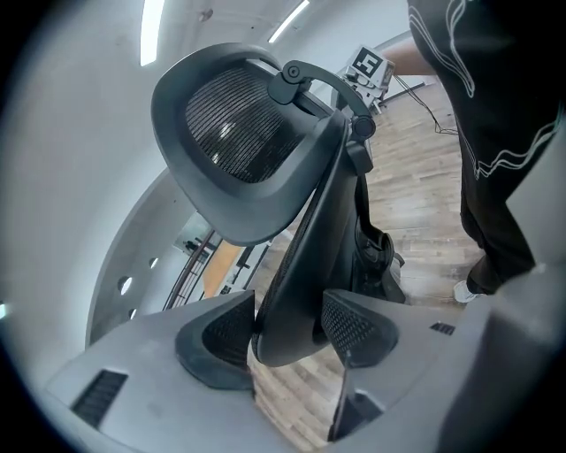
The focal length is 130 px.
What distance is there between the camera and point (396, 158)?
132.4cm

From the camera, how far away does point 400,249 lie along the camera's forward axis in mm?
829

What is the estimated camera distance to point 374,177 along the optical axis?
147.1 cm

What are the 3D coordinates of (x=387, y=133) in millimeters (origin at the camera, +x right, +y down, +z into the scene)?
(1871, -1679, 1759)

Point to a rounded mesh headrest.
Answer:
(238,133)

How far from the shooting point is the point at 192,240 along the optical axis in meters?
6.596

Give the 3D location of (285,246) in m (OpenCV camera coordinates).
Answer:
(0.014, 0.330, 2.099)

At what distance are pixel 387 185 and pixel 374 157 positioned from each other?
0.763m

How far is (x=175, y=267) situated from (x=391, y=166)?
28.372ft

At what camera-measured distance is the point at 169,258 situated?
5500mm

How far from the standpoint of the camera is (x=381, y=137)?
71.75 inches

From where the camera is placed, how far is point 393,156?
54.79 inches

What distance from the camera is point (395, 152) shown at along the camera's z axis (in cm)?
138.6
